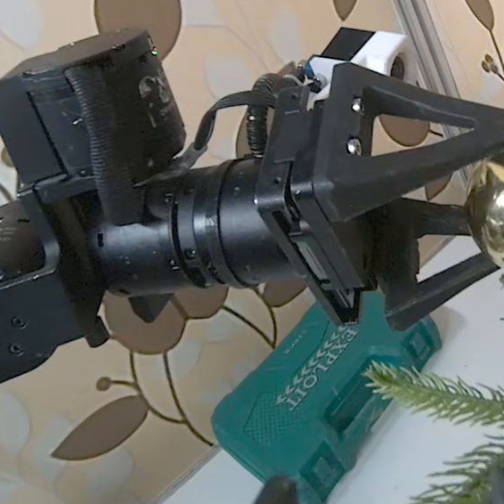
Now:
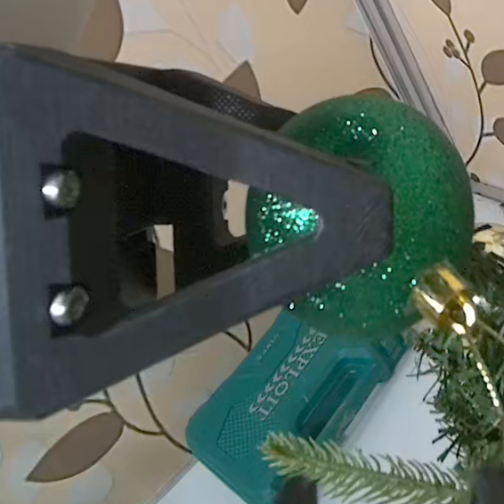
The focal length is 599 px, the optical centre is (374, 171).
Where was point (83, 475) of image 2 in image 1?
[105, 457]
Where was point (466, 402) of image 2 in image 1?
out of view
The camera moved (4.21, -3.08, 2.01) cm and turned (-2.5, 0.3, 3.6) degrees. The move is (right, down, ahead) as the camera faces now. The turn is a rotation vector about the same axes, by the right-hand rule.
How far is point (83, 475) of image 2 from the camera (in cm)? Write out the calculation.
Match in image 1: (105, 457)
Lens distortion: small, but non-square pixels can throw off triangulation
Depth by eye ≈ 76.2 cm
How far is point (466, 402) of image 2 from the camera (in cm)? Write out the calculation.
Match in image 1: out of view, so can't triangulate
Depth by eye ≈ 22.2 cm
